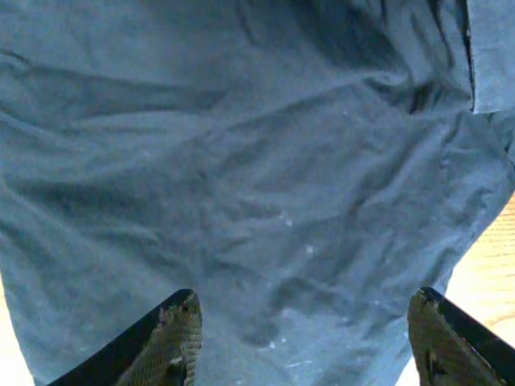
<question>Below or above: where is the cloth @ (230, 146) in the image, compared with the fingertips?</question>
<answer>In the image, the cloth @ (230, 146) is above the fingertips.</answer>
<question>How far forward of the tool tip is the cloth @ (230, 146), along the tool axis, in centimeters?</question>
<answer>12.9 centimeters from the fingertips.</answer>
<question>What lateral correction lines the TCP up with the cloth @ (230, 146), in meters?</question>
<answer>I'd say 0.042 meters to the left.</answer>
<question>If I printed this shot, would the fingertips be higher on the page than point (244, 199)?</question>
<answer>No.</answer>
